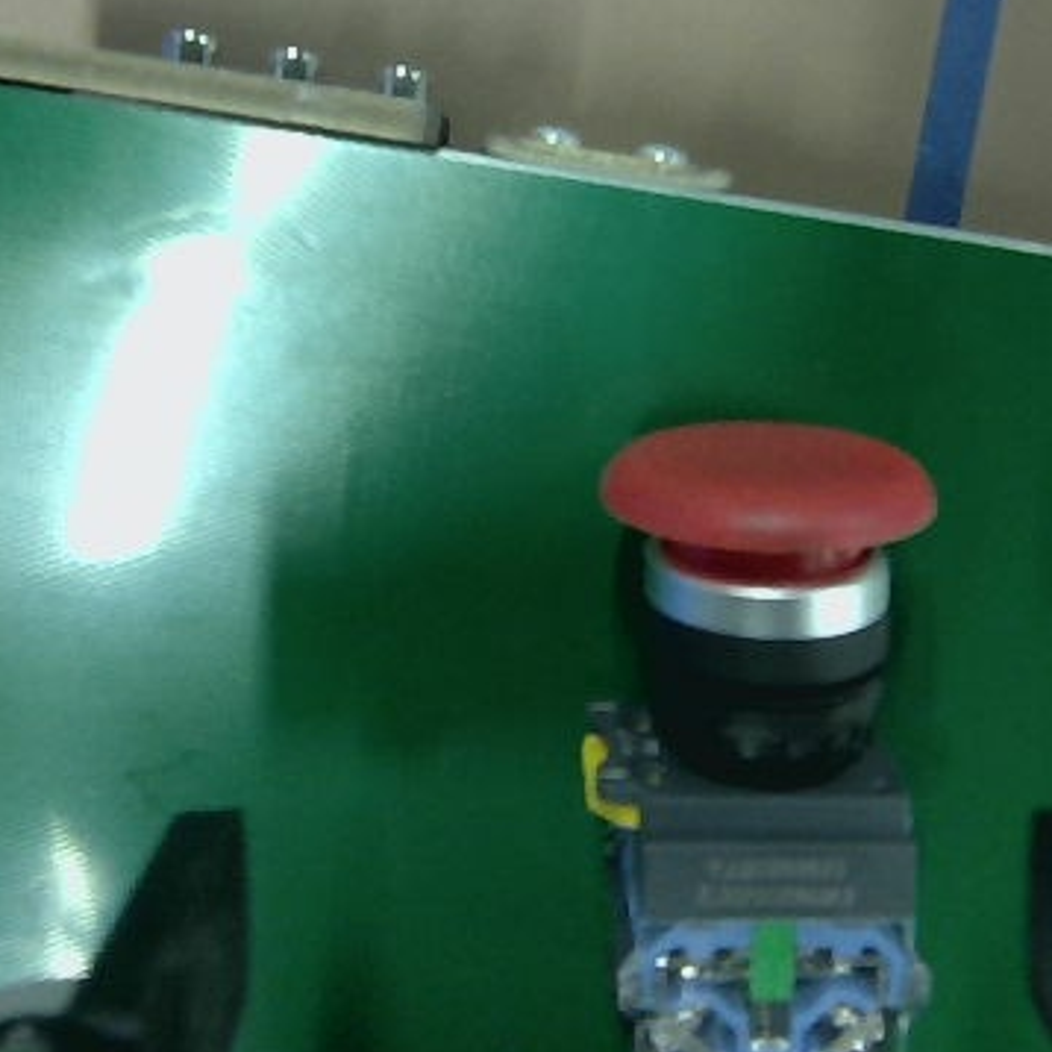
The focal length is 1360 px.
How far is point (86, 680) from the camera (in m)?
0.188
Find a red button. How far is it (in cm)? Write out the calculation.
Pixel: (815, 498)
Opposite edges: (603, 478), (934, 507)
Span in the image = √((934 − 603)² + (507 − 478)²) = 332 px
True span ≈ 4.3 cm
Depth = focal length × true span / span in the image = 1360 × 4.3 / 332 = 17.6 cm
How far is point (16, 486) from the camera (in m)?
0.184
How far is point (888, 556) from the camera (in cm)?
18.7
